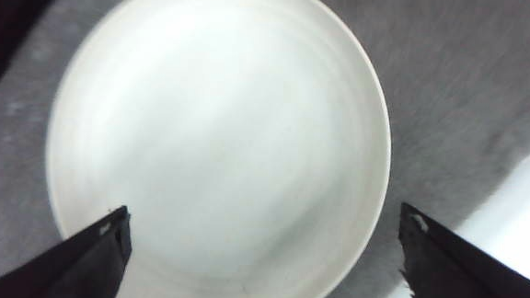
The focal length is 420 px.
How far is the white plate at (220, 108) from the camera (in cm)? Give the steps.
True size ≈ 20.5 cm
Edges: (47, 152), (389, 152)
Size in the image = 389 - 47 = 342 px
Depth = focal length * true size / size in the image = 420 * 20.5 / 342 = 25.2 cm
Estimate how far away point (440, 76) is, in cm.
23.2
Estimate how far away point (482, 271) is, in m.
0.089
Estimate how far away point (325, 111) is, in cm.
23.9
